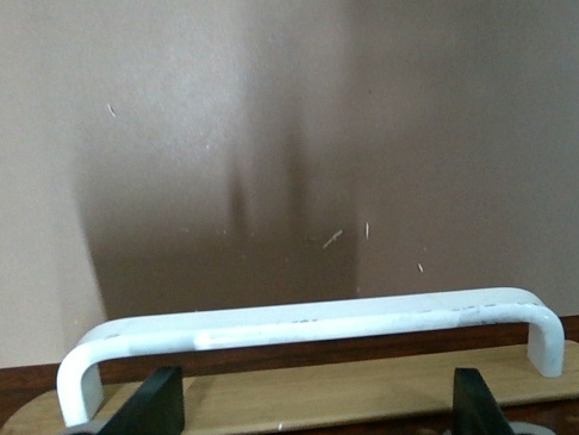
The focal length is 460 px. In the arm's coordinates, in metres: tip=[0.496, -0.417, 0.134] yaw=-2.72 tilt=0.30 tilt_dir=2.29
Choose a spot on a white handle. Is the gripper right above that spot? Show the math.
White handle: pixel (319, 323)
Where the gripper would land: (309, 224)
Offset right in the picture ≈ 0.002 m
Offset up in the picture ≈ 0.028 m, after correcting for the viewing angle (in raw pixels, the point is below the landing spot)
Picture right, in the arm's axes = (cos(yaw), sin(yaw)) = (cos(-2.72), sin(-2.72)) = (-0.912, -0.409)
Picture up, in the arm's axes = (-sin(yaw), cos(yaw)) = (0.409, -0.912)
Move = offset right × picture right + offset up × picture up = 0.002 × (-0.912, -0.409) + 0.028 × (0.409, -0.912) = (0.010, -0.026) m
New position = tip + move = (0.496, -0.417) + (0.010, -0.026) = (0.506, -0.443) m
Length of the move = √(0.010² + (-0.026)²) = 0.028 m
Lined up (within 0.02 m)? 0.028 ≥ 0.02, so no
